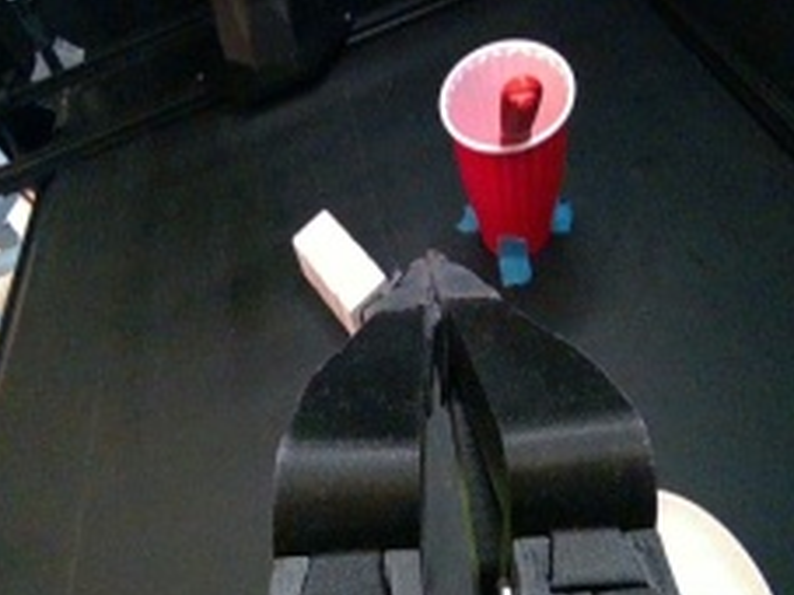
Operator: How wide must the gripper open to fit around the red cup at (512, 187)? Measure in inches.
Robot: Around 3.2 in across.
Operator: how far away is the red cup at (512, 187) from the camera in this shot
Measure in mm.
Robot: Its depth is about 422 mm.
